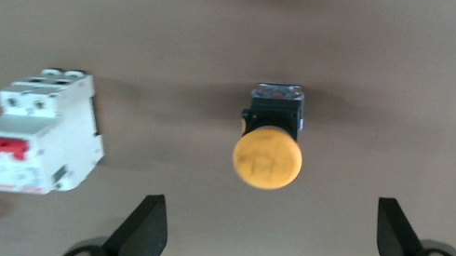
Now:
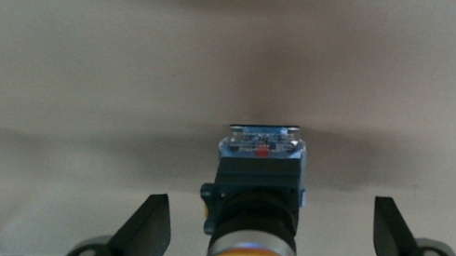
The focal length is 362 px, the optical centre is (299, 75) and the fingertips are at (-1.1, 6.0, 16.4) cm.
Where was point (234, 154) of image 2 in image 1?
[260, 96]
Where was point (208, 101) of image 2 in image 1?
[245, 67]
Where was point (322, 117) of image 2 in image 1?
[316, 80]
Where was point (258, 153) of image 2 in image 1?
[275, 96]
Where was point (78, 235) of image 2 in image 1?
[157, 156]
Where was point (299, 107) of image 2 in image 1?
[301, 73]
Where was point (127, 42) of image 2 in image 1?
[196, 26]
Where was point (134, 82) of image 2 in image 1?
[199, 53]
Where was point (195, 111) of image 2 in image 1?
[237, 74]
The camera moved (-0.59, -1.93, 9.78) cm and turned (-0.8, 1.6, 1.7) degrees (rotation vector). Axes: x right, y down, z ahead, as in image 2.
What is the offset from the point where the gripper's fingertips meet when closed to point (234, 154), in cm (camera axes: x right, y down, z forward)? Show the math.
Same point in image 1: (260, 96)
Lens distortion: small
Without the rotation = (260, 96) rotated by (0.8, -1.6, -1.7) degrees = (250, 92)
Shift in y = 92 - 154 = -62 px
Pixels from centre = 92 - 75 = 17 px
Depth = (focal length × move down - pixels from centre × move ahead) / shift = (362 × (-1.93) - 17 × 9.78) / (-62) = (-698.66 - 166.26) / (-62) = -864.92 / (-62) = 14.0 cm
Right of the camera = (x - centre x) × depth / focal length = (234 - 299) × 14.0 / 362 = -2.5 cm
Down from the camera = (y - centre y) × depth / focal length = (154 - 75) × 14.0 / 362 = 3.1 cm
Offset = (right, down, depth) - fingertips = (-2.5, 3.1, 14.0) - (-1.1, 6.0, 16.4) = (-1.4, -2.9, -2.4) cm
If I closed now, would that point be between the fingertips? no
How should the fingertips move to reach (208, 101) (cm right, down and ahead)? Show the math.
Same point in image 1: (245, 67)
Lens distortion: small
Without the rotation = (245, 67) rotated by (0.8, -1.6, -1.7) degrees = (234, 64)
Shift in y = 64 - 101 = -37 px
Pixels from centre = 64 - 75 = -11 px
Depth = (focal length × move down - pixels from centre × move ahead) / shift = (362 × (-1.93) - (-11) × 9.78) / (-37) = (-698.66 - (-107.58)) / (-37) = -591.08 / (-37) = 16.0 cm
Right of the camera = (x - centre x) × depth / focal length = (208 - 299) × 16.0 / 362 = -4.0 cm
Down from the camera = (y - centre y) × depth / focal length = (101 - 75) × 16.0 / 362 = 1.1 cm
Offset = (right, down, depth) - fingertips = (-4.0, 1.1, 16.0) - (-1.1, 6.0, 16.4) = (-2.9, -4.9, -0.4) cm
If I closed now, would that point be between the fingertips? no
